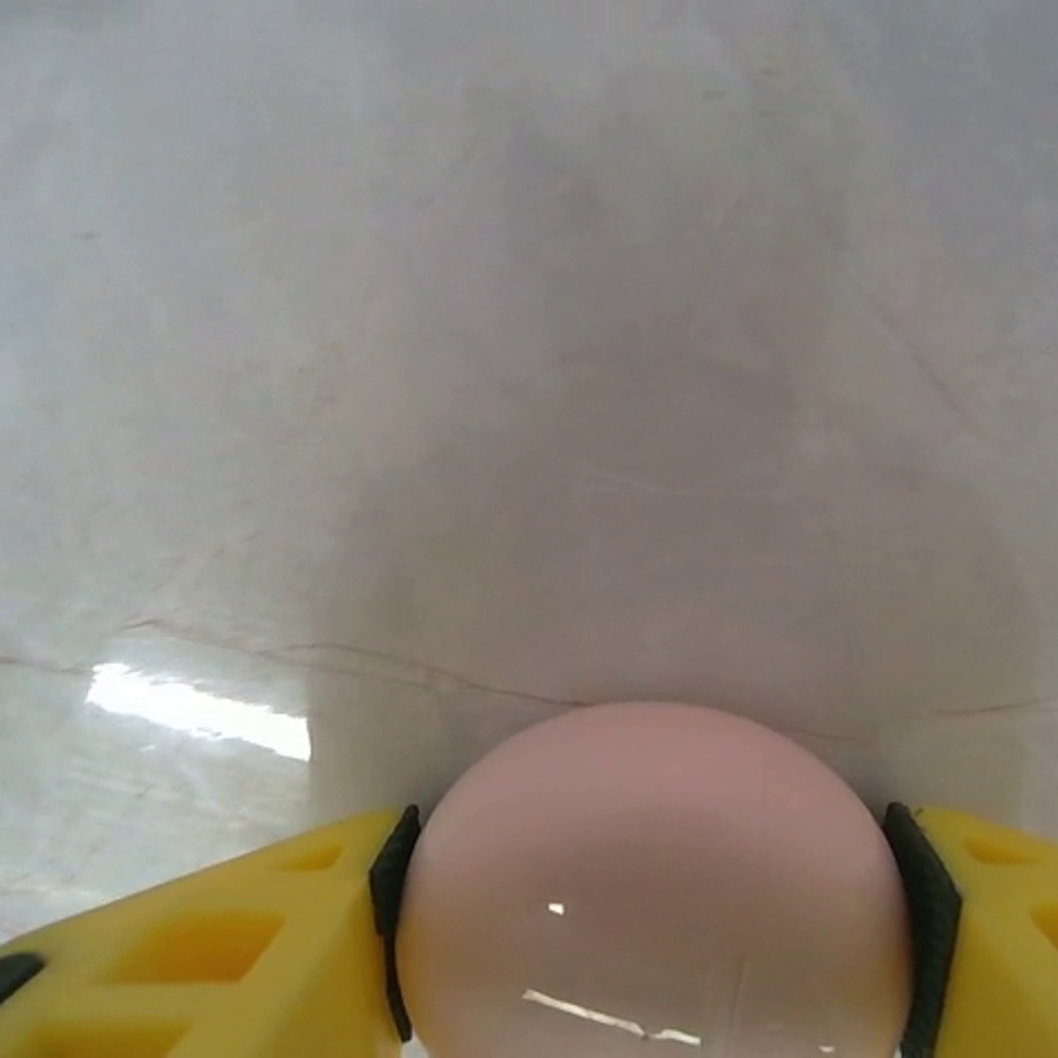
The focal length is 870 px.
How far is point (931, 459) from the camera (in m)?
0.079
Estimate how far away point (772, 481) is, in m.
0.080
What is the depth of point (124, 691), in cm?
9.0
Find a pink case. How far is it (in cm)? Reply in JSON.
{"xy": [653, 882], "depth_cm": 7.5}
